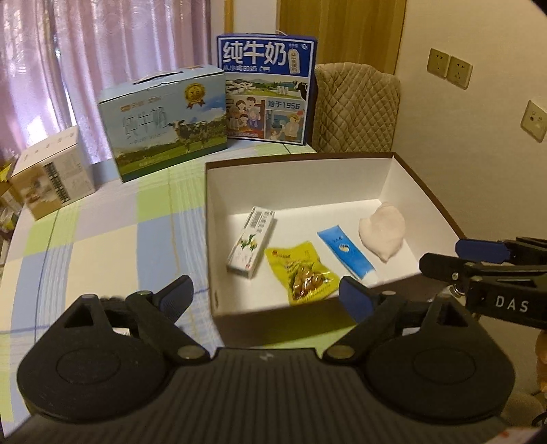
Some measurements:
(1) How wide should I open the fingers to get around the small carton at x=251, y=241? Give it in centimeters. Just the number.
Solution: 4.0
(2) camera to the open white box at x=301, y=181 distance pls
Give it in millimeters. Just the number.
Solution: 435
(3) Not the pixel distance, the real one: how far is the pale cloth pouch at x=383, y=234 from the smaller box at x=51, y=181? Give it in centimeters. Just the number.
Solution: 67.0
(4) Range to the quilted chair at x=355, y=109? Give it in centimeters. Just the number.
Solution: 75.3
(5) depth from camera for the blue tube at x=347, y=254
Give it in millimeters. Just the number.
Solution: 393
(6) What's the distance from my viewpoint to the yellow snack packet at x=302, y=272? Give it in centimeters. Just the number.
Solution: 36.1
